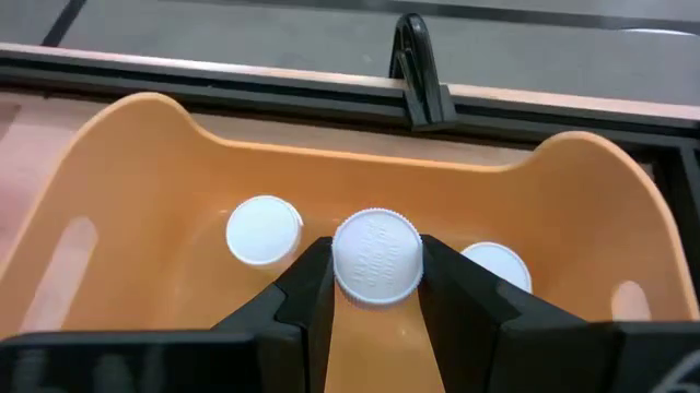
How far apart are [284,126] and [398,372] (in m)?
0.149

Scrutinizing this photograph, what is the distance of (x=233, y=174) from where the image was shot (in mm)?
176

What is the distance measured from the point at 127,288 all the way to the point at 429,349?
138 millimetres

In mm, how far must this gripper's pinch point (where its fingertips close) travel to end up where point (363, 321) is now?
76

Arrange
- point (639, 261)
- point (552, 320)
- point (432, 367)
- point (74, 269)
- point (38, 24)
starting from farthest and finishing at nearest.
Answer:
point (38, 24)
point (74, 269)
point (432, 367)
point (639, 261)
point (552, 320)

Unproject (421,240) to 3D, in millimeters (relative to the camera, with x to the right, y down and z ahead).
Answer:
(21, 13, 101)

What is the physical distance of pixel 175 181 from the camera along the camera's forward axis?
16.7 cm

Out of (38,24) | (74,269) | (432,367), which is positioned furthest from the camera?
(38,24)

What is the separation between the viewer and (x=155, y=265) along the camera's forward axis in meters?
0.171

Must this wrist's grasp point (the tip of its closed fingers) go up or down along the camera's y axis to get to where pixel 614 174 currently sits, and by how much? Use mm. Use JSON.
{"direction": "up", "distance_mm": 26}

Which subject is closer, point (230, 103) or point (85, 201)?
point (85, 201)

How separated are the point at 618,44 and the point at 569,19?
196 mm

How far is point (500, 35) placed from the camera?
1319 millimetres

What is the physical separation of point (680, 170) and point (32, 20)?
2.049 metres

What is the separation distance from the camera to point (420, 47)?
193 mm

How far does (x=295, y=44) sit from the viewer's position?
1.338 meters

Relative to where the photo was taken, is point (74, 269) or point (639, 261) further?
point (74, 269)

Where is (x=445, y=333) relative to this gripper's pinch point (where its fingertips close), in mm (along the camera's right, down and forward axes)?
(12, 14, -27)

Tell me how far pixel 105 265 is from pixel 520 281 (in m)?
0.157

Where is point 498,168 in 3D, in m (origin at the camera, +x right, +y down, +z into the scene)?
(0.063, -0.011, 0.149)

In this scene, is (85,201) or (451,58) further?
(451,58)

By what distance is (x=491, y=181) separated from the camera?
152mm

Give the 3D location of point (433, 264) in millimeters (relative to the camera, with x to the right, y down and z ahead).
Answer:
(21, 17, 87)

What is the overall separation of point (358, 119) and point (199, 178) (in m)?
0.095

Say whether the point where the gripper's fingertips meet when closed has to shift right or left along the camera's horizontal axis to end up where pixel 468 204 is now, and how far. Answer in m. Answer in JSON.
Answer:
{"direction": "right", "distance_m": 0.045}

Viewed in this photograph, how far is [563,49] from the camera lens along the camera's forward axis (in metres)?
1.281

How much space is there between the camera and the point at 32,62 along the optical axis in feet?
0.751
